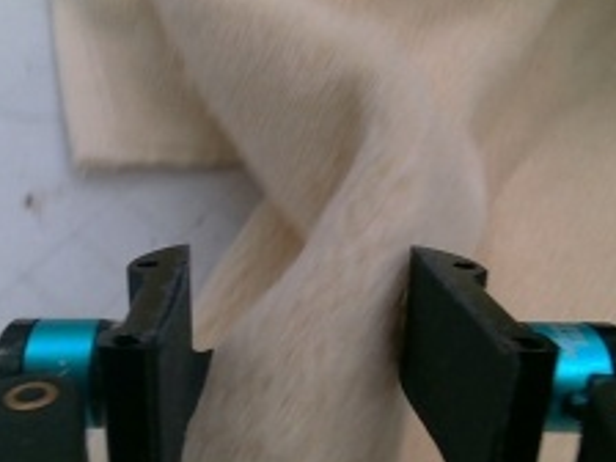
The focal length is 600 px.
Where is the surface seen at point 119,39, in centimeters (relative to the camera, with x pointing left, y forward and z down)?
(6.9, 21.4, -6.9)

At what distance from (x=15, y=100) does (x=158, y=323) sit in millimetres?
150

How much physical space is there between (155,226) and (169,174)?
0.021m

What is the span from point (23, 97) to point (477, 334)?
0.568 feet

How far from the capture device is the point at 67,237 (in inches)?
6.69

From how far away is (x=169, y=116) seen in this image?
202mm

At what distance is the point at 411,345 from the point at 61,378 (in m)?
0.062

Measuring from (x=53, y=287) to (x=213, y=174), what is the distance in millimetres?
64

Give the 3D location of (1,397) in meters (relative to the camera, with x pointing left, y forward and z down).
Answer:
(0.036, 0.065, 0.019)

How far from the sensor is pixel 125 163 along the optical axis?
0.191 m

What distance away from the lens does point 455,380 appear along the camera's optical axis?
0.087 metres

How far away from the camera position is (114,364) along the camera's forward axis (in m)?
0.072

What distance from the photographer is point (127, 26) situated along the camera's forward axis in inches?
8.48

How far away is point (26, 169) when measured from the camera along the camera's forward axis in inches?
7.05

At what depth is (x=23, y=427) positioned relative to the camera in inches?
2.36

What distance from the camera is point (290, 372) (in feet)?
0.349

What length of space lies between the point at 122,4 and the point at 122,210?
85mm

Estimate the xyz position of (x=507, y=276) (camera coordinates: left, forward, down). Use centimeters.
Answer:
(-6.2, 19.6, 1.5)
